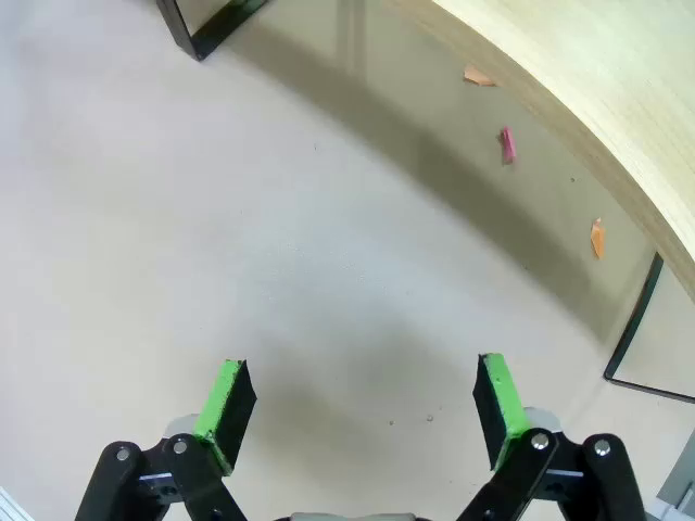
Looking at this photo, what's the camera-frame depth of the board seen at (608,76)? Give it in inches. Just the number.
3.7
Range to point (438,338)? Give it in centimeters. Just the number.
24.3
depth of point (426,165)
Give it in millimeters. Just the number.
248
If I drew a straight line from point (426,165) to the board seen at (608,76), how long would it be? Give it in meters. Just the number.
0.158
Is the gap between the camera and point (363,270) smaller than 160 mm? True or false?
false
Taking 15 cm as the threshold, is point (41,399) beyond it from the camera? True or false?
true
